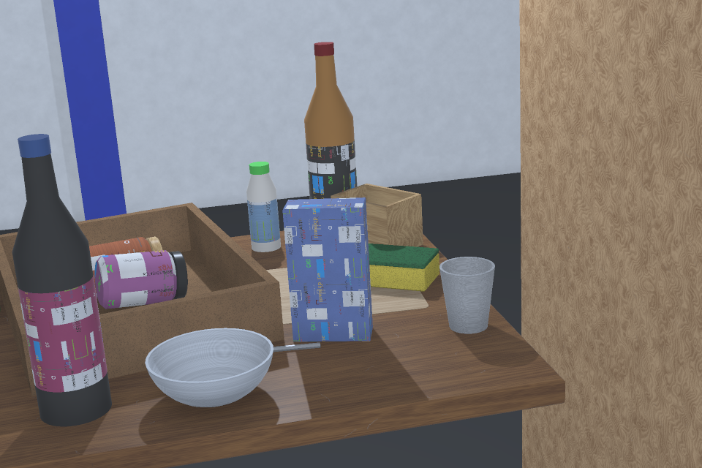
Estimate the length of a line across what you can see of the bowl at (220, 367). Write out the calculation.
True span ≈ 13.5 cm
Endpoints: (146, 367), (268, 367)
Apparent span = 268 - 146 = 122 px
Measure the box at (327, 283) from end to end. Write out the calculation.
True span ≈ 17.3 cm
Endpoints: (323, 199), (331, 341)
Apparent span = √((331 - 323)² + (341 - 199)²) = 142 px
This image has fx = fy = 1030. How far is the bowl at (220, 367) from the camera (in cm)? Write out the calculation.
Depth = focal length · true span / apparent span = 1030 · 13.5 / 122 = 114.0 cm
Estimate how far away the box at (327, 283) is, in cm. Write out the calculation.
Depth = focal length · true span / apparent span = 1030 · 17.3 / 142 = 125.5 cm
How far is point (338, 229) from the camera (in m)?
1.193
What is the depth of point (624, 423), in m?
1.458
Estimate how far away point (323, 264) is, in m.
1.209
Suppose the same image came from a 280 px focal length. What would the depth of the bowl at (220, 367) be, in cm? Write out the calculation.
Depth = focal length · true span / apparent span = 280 · 13.5 / 122 = 31.0 cm
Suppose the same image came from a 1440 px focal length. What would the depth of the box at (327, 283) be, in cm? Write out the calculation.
Depth = focal length · true span / apparent span = 1440 · 17.3 / 142 = 175.4 cm
